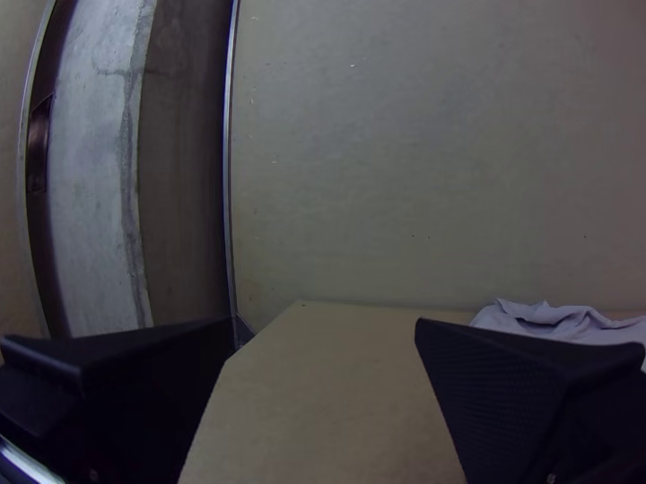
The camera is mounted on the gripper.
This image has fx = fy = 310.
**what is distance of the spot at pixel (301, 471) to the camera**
Roughly 19.0 cm from the viewpoint.

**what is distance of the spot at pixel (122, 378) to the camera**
Roughly 4.6 cm from the viewpoint.

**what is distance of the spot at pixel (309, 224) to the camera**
Roughly 60.6 cm from the viewpoint.

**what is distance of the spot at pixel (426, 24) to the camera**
Roughly 47.0 cm from the viewpoint.

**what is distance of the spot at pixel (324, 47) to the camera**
Roughly 53.3 cm from the viewpoint.

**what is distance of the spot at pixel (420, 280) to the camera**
Roughly 56.1 cm from the viewpoint.

